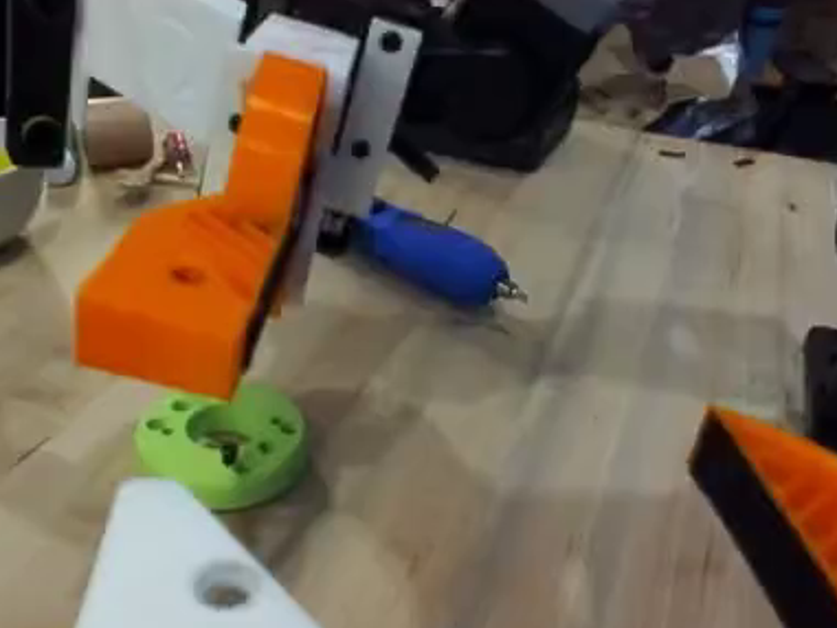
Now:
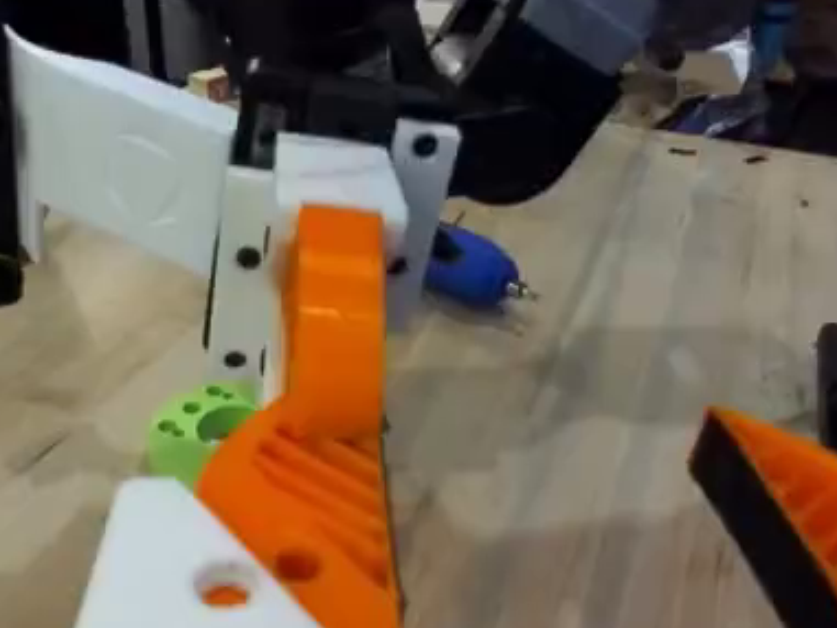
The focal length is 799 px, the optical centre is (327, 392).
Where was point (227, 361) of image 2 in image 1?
hidden
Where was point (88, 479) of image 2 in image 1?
[78, 478]
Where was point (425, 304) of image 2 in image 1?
[416, 303]
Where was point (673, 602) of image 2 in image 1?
[663, 603]
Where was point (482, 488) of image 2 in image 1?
[473, 488]
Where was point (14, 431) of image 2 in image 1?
[2, 428]
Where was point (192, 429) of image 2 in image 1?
[181, 428]
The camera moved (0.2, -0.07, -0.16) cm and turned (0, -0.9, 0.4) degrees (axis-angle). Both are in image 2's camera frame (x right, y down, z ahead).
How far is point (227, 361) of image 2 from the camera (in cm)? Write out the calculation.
In image 1: hidden, so can't triangulate
Estimated depth ≈ 28.1 cm
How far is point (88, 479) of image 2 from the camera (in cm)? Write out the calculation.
In image 1: (78, 478)
Lens distortion: small
Without the rotation = (78, 478) rotated by (0, 0.9, -0.4) degrees = (92, 479)
Disparity in x = 92 - 88 = 4 px, too small to triangulate
Estimated depth ≈ 41.4 cm
